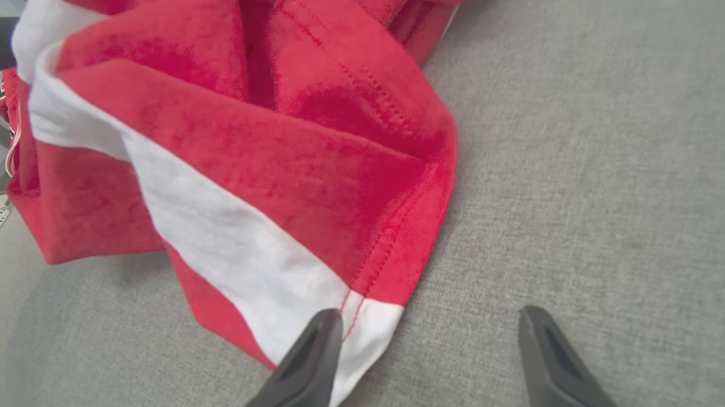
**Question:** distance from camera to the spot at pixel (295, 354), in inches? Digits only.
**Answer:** 3.4

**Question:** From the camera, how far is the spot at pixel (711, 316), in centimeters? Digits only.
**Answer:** 8.2

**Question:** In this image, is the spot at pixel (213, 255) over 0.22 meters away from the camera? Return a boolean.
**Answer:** False

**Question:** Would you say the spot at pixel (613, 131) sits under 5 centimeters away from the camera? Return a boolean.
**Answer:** False

